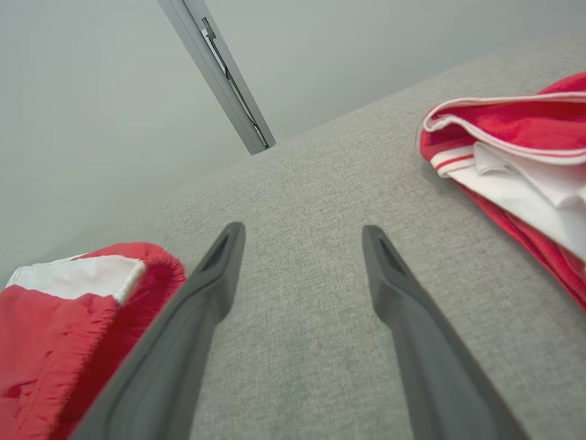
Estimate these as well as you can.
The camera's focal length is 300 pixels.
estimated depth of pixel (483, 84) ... 25 centimetres
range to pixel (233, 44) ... 53 centimetres
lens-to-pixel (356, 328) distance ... 13 centimetres
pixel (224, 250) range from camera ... 9 centimetres
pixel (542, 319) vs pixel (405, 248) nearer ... pixel (542, 319)
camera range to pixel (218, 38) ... 52 centimetres
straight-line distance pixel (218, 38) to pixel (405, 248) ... 53 centimetres
